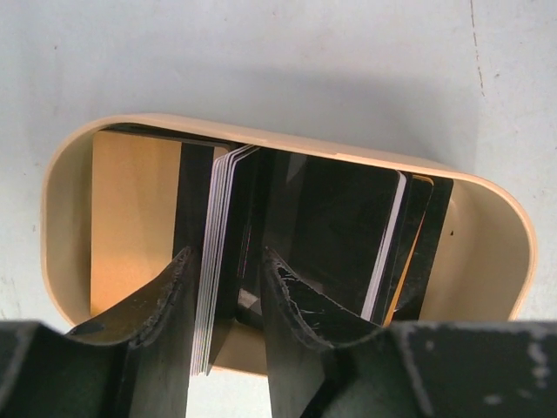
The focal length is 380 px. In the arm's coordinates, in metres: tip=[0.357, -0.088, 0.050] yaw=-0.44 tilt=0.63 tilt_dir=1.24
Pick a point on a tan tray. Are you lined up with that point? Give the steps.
Tan tray: at (482, 274)
Going straight down, the gripper lands at: (227, 254)
Error right in the image: about 0.111 m
Error up in the image: about -0.015 m
Image right, in the arm's axes = (cos(yaw), sin(yaw)) = (cos(-0.44), sin(-0.44)) = (0.905, -0.426)
Image up, in the arm's axes = (-sin(yaw), cos(yaw)) = (0.426, 0.905)
Move = error right * image right + error up * image up = 0.111 * (0.905, -0.426) + (-0.015) * (0.426, 0.905) = (0.094, -0.061) m
Goal = tip + move = (0.357, -0.088) + (0.094, -0.061) = (0.451, -0.149) m
Distance to move = sqrt(0.094^2 + (-0.061)^2) = 0.112 m
Lined up (within 0.02 m)? 0.112 >= 0.02, so no
